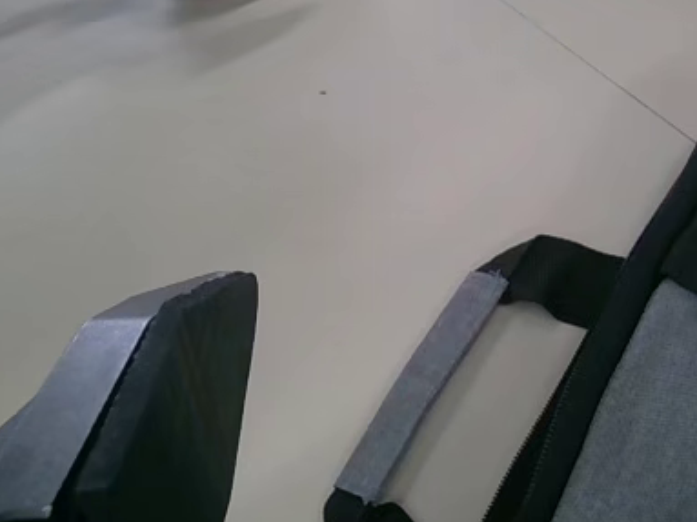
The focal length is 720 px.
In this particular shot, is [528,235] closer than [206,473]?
No

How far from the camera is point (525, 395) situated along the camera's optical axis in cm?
26.1

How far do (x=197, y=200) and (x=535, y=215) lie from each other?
0.483 feet

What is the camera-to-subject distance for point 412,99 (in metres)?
0.347

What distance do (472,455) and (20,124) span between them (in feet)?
0.858

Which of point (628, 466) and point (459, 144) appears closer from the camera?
point (628, 466)

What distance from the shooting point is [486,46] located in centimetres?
36.7

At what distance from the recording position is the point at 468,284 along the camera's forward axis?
285 mm

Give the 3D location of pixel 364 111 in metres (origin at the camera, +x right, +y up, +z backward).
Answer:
(0.008, 0.072, -0.344)

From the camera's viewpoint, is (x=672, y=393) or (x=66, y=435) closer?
(x=66, y=435)

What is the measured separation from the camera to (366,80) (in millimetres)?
357

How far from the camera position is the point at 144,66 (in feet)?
1.218

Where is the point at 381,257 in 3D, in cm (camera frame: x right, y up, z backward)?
(1.4, 0.2, -29.7)

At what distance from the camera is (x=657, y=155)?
0.320 metres

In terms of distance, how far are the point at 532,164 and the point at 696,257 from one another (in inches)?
4.18

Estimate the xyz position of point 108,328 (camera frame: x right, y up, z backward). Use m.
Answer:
(-0.024, -0.007, -0.076)

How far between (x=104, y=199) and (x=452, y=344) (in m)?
0.166

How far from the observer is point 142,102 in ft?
1.170

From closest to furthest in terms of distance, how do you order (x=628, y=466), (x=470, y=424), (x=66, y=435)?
(x=66, y=435) < (x=628, y=466) < (x=470, y=424)

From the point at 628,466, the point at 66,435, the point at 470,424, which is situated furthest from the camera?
the point at 470,424

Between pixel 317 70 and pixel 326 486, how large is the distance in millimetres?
208

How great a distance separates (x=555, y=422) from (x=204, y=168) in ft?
0.652

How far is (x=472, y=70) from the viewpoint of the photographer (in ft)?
1.172
